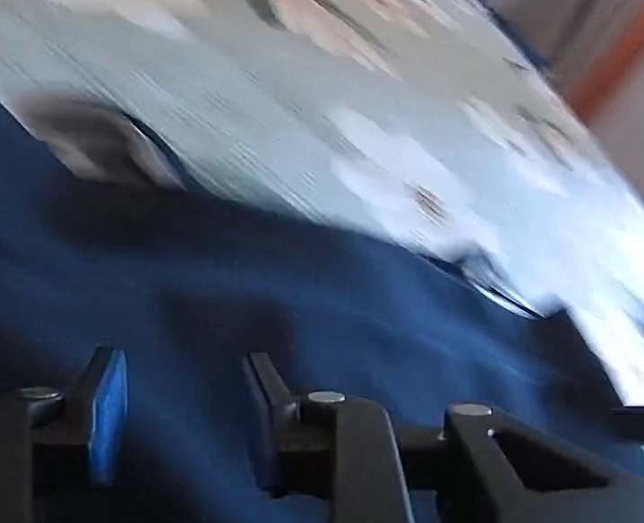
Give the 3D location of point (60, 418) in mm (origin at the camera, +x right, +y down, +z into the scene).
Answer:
(-40, 26, 97)

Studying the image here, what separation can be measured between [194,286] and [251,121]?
0.263 metres

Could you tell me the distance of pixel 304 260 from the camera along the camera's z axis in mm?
288

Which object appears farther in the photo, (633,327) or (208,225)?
(633,327)

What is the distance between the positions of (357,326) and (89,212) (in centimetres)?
12.1

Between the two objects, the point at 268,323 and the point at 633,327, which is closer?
the point at 268,323

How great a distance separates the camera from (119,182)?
0.845 ft

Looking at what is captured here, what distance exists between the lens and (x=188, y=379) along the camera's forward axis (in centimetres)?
20.3

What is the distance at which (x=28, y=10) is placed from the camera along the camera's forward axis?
38.6 cm

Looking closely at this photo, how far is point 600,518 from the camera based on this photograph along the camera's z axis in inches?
2.76

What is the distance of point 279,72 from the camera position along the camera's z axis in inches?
22.27

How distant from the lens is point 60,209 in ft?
0.732

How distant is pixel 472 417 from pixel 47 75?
0.340 meters

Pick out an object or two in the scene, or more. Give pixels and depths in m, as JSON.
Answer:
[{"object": "navy garment", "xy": [98, 287], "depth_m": 0.206}]

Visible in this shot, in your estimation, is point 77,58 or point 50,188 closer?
point 50,188

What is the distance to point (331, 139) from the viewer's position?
1.759ft

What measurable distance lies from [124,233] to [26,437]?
16.3cm

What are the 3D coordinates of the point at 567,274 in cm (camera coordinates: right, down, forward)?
(27.3, 1.8, 70.0)
